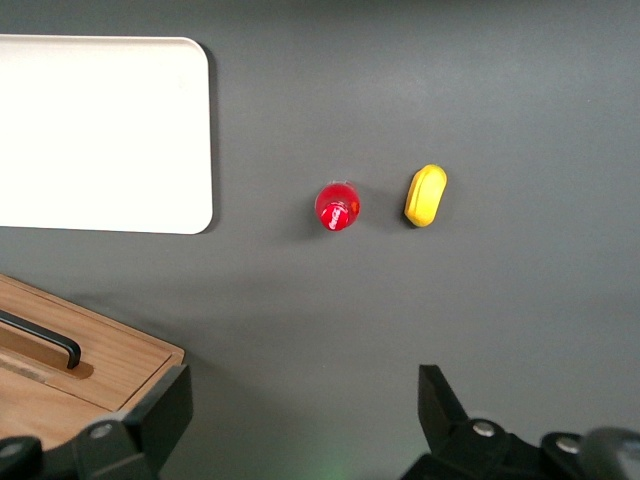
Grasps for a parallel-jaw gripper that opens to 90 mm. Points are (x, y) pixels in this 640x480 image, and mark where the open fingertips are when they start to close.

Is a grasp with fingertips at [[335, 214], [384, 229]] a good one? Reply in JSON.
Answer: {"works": false, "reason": "finger_hits_object"}

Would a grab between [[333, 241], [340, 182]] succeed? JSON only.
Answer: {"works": true}

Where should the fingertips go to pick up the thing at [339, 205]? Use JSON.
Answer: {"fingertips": [[309, 203], [359, 216]]}

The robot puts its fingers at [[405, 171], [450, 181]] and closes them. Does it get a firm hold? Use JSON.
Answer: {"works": true}

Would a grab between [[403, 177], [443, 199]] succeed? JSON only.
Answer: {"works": true}

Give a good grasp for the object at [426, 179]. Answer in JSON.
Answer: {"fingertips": [[401, 187], [441, 200]]}

